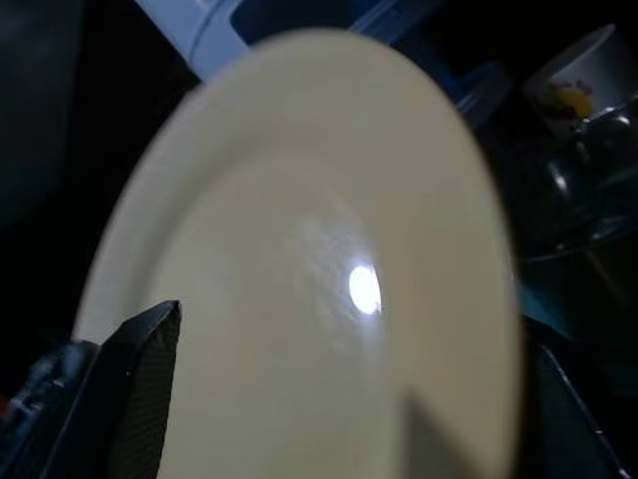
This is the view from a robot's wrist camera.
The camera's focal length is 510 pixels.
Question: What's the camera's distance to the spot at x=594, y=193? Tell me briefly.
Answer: Close to 30.9cm.

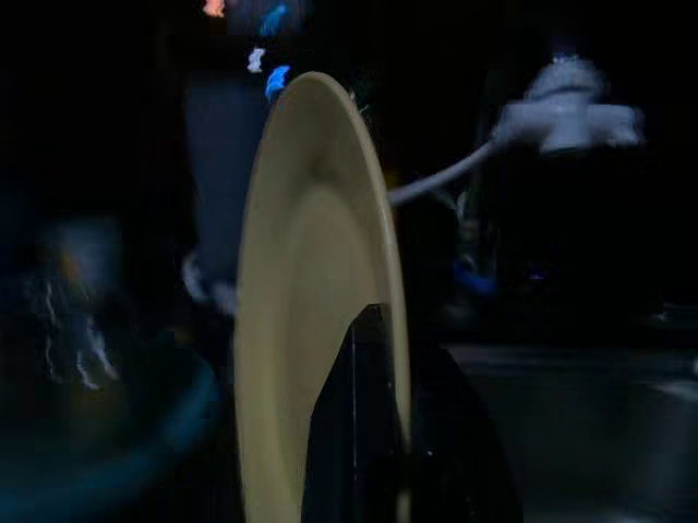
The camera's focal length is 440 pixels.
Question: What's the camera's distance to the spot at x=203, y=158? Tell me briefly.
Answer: Close to 42.3cm.

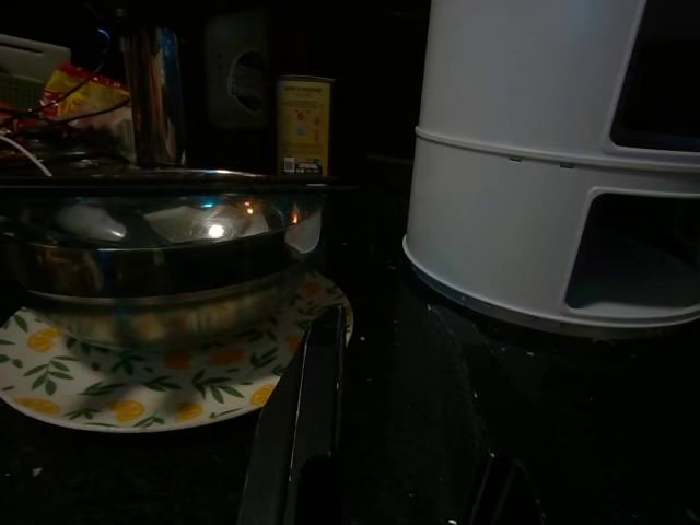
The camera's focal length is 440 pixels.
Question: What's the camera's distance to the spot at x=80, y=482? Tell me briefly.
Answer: Close to 16.6cm.

